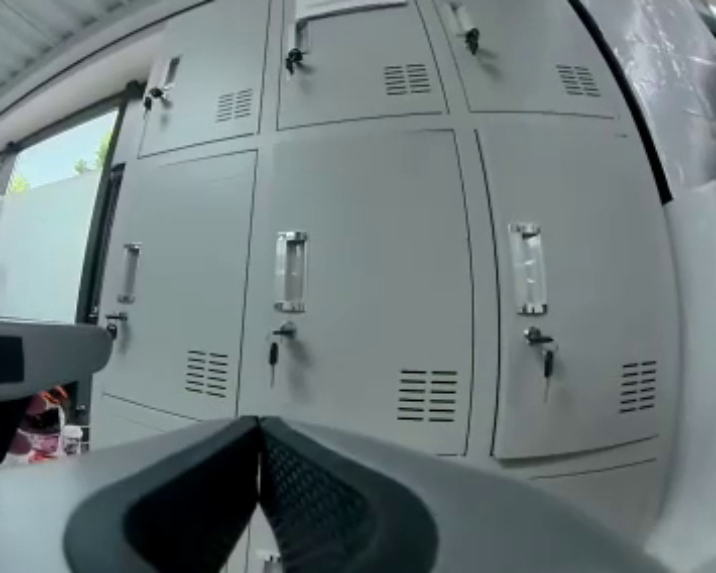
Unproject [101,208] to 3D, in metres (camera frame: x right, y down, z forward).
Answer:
(-1.289, -0.402, 1.164)

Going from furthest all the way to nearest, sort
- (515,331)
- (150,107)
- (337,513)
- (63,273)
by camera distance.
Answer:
(63,273) > (150,107) > (515,331) > (337,513)

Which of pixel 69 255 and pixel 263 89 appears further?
pixel 69 255

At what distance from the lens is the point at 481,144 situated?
1.271ft

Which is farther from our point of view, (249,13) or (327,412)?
(249,13)

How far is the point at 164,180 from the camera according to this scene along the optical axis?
423 millimetres

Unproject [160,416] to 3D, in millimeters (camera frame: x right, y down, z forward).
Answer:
(-272, 197, 359)

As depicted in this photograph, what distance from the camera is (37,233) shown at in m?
1.212

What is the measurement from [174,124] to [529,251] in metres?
0.595

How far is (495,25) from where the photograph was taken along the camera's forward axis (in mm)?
421

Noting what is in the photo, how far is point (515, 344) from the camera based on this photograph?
1.140ft

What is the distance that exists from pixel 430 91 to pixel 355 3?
0.260m

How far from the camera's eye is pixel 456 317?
1.175ft

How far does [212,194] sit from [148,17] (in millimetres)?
1425

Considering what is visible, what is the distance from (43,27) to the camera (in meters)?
0.686

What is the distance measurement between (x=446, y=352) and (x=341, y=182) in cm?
24.5

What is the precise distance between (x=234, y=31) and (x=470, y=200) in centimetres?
56.6

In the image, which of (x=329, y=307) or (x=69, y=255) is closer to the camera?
(x=329, y=307)

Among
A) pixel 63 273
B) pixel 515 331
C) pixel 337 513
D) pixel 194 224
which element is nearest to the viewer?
pixel 337 513

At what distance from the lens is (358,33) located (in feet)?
1.437

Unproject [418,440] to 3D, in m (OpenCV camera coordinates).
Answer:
(0.075, 0.175, 0.342)

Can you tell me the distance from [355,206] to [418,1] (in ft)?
1.417

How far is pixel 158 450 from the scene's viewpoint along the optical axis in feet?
0.222
